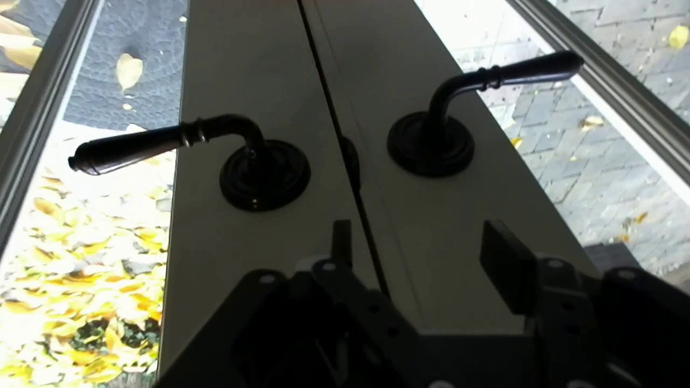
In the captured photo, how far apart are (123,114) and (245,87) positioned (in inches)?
55.97

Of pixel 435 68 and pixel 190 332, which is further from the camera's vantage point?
pixel 435 68

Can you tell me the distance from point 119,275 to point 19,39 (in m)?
1.764

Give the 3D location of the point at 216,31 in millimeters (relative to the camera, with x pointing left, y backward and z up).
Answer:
(155, -466, 195)

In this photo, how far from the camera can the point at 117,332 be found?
3.119 meters

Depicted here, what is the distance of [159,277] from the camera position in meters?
2.696

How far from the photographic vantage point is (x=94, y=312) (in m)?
2.877

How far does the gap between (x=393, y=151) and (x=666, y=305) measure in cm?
22.5

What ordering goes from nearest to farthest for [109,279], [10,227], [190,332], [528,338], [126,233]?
[528,338] < [190,332] < [10,227] < [126,233] < [109,279]

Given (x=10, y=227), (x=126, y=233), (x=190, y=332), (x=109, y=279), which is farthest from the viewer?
(x=109, y=279)

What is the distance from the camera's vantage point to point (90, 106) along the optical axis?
1.519 metres

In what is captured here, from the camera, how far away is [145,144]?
248mm

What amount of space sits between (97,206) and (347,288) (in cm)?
235.5

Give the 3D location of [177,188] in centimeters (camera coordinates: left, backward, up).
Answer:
(13.5, -31.2, 0.7)

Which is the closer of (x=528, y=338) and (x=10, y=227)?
(x=528, y=338)

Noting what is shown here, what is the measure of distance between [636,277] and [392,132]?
0.225 metres

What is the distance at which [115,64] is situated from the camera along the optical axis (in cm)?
139.8

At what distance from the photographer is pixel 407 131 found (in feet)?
1.049

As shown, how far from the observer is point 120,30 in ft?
4.324

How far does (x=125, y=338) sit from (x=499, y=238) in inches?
147.64

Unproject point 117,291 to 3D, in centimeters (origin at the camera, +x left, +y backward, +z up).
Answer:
(159.1, -273.1, -65.3)

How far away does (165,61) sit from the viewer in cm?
141.3
